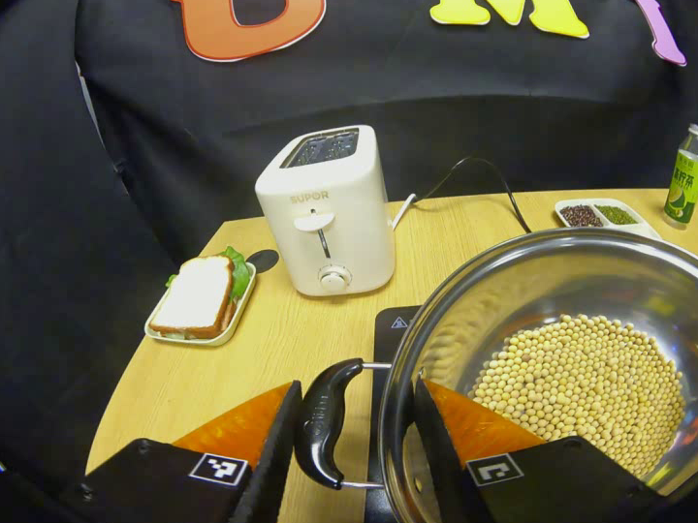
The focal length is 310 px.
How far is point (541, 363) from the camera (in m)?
0.18
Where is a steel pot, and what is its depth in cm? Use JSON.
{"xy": [552, 273], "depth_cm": 19.2}
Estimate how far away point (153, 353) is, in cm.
29.0
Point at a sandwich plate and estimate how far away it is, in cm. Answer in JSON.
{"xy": [169, 339], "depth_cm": 28.8}
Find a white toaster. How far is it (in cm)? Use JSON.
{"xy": [319, 186], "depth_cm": 25.4}
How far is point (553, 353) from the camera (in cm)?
18.1
